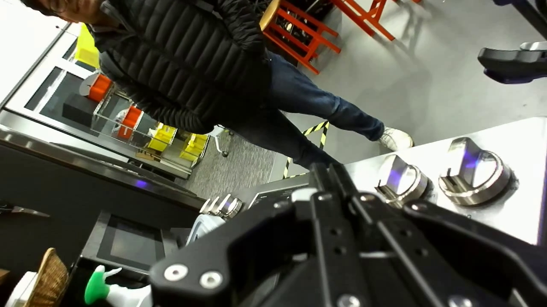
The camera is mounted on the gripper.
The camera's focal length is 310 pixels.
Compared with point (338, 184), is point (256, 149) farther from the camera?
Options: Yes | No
Yes
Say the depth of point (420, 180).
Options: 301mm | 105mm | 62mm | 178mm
301mm
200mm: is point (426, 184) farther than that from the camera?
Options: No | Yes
Yes
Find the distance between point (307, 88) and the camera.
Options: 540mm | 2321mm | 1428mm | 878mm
1428mm
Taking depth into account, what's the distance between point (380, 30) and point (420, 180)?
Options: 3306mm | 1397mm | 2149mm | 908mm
2149mm
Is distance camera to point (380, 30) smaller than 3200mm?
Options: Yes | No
Yes
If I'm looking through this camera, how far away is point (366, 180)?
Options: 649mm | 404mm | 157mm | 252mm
404mm
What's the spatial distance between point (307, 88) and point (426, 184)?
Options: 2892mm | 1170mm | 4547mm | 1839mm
1170mm
